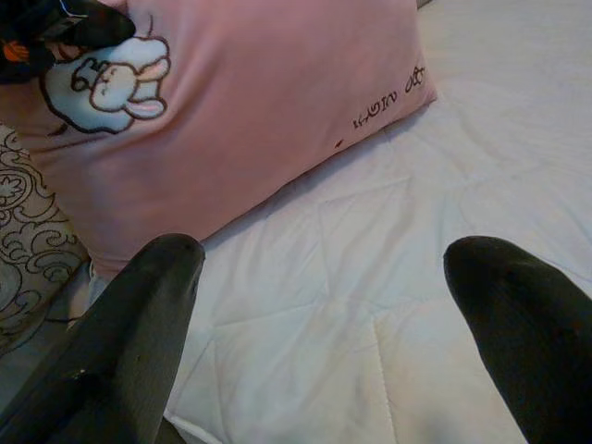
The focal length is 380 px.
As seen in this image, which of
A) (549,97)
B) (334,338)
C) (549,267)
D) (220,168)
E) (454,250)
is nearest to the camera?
(549,267)

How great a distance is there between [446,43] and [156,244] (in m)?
0.565

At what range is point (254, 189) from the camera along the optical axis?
323 millimetres

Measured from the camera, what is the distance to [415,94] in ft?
1.274

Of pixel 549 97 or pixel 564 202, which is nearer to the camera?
pixel 564 202

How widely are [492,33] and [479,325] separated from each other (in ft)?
1.857

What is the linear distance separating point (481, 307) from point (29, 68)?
285mm

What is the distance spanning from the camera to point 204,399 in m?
0.263

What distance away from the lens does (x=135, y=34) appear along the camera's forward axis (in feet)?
0.873

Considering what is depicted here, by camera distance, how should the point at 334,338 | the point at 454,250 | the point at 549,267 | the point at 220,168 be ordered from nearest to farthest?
the point at 549,267
the point at 454,250
the point at 334,338
the point at 220,168

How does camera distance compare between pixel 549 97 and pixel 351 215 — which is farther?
pixel 549 97

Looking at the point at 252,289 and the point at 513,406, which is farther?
the point at 252,289

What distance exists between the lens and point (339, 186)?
0.340 m

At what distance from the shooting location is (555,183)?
0.946ft

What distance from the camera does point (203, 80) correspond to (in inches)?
10.55

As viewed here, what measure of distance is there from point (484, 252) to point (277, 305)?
7.77 inches

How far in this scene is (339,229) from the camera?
0.985ft

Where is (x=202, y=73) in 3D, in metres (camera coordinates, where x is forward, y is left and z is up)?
(0.267, 0.068, 0.105)

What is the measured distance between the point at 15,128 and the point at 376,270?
0.889ft

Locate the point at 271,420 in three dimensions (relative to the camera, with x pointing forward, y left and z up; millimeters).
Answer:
(232, 16, -122)

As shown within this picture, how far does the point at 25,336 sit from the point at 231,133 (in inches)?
10.35

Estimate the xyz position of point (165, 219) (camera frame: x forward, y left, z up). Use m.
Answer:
(0.291, 0.102, 0.001)

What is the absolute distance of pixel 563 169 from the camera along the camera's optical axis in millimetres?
298
